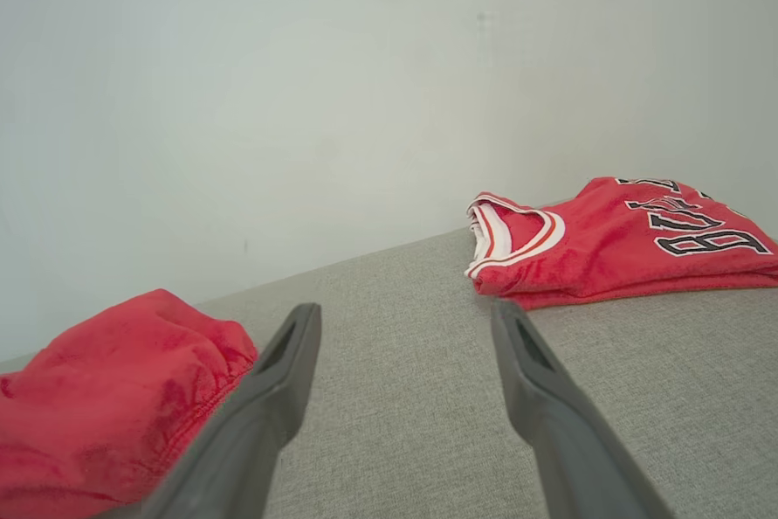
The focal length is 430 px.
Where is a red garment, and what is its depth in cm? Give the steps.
Pixel: (640, 240)
Opposite edges: (476, 251), (756, 225)
Span in pixels = √((756 − 476)² + (251 − 225)²) = 281 px
Actual span ≈ 20.3 cm
Distance from the camera = focal length × actual span ÷ span in pixels = 430 × 20.3 ÷ 281 = 31.1 cm
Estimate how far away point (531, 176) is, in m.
0.616
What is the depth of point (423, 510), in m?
0.194
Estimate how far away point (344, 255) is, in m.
0.627
